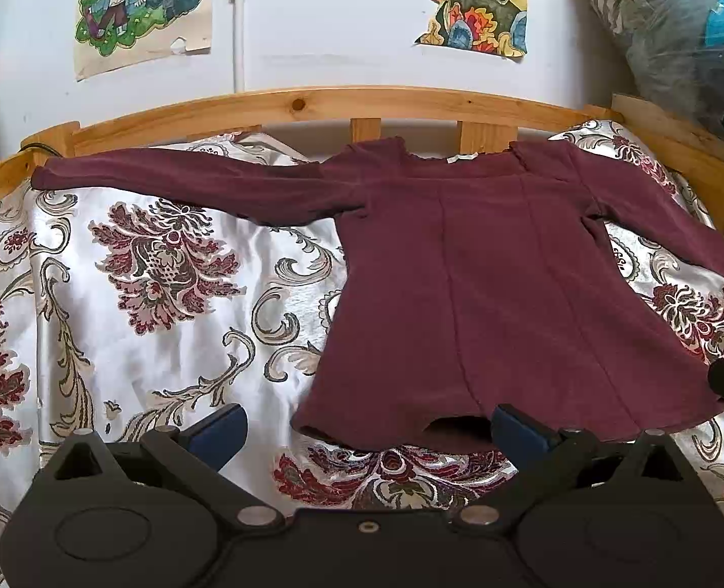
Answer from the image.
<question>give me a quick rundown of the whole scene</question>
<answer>A maroon long-sleeved top is laid out flat on a shiny white fabric with a red and brown floral scroll pattern. Behind it is a curved wooden rail against a pale wall with colourful pictures on it. Black gripper jaws with dark blue pads show at the bottom edge.</answer>
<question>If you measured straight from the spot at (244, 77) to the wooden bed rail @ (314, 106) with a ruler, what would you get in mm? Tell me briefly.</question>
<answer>It comes to 149 mm.</answer>
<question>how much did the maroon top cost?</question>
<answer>Can't tell the price from a photo.</answer>
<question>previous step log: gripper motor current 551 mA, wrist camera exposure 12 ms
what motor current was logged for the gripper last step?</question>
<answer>551 mA</answer>
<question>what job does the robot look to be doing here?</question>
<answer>Probably folding or handling a garment</answer>
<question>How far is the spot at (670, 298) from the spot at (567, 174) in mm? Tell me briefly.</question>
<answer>Estimated: 254 mm.</answer>
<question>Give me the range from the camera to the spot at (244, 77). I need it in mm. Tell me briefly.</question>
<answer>The spot at (244, 77) sits about 554 mm away.</answer>
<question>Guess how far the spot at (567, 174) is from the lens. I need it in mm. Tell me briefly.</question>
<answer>Depth: 508 mm.</answer>
